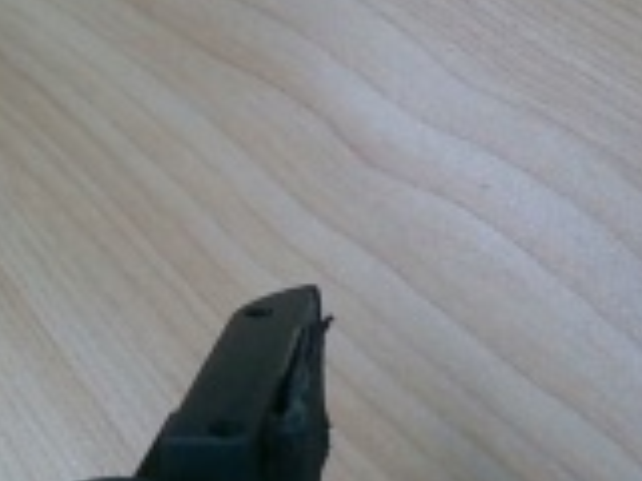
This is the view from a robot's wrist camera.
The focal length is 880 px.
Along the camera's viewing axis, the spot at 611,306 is 15.3 centimetres out.
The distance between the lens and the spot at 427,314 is 16.0 centimetres.
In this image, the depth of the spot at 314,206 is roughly 17.6 centimetres.
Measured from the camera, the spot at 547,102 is 17.7 centimetres away.
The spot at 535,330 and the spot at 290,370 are 8.0 centimetres apart.
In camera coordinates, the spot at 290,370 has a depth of 8.6 centimetres.
